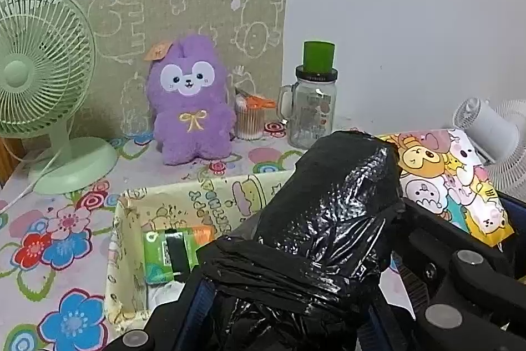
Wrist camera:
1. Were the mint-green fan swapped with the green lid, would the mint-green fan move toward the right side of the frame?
yes
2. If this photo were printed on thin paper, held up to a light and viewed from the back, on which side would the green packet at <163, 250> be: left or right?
right
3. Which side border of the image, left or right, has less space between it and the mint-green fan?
left
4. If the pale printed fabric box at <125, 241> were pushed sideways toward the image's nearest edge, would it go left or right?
left
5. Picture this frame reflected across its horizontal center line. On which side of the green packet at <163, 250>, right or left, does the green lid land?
right
